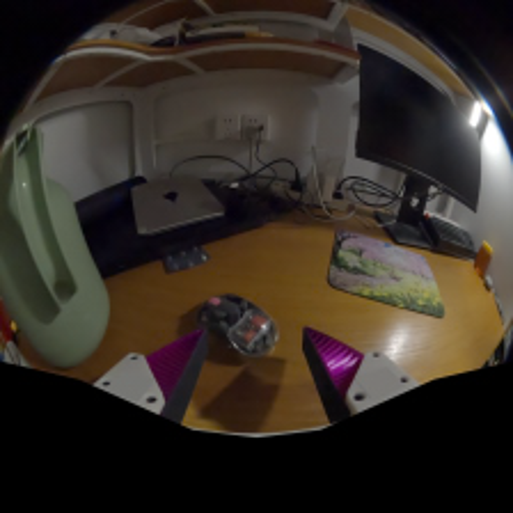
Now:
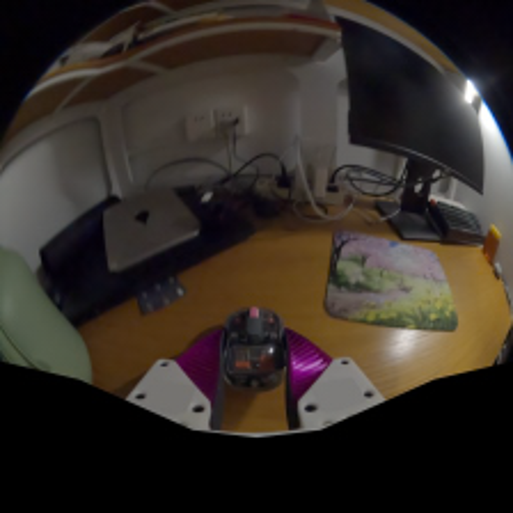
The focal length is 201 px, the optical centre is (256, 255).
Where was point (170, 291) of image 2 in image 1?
[195, 257]
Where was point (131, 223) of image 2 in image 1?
[160, 199]
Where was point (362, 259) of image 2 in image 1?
[360, 252]
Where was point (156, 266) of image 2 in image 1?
[185, 234]
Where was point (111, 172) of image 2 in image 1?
[136, 157]
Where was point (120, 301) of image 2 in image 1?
[145, 261]
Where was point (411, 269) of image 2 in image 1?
[401, 265]
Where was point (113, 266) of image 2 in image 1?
[142, 231]
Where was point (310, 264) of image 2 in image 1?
[315, 250]
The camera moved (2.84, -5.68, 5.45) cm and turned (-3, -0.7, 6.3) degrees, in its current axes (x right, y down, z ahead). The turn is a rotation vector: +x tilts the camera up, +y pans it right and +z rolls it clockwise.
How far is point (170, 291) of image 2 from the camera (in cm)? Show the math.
Match in image 1: (195, 257)
Lens distortion: too large to triangulate
Estimated depth: about 27.6 cm
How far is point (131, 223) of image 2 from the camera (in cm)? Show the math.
Match in image 1: (160, 199)
Lens distortion: too large to triangulate
Estimated depth: about 34.3 cm
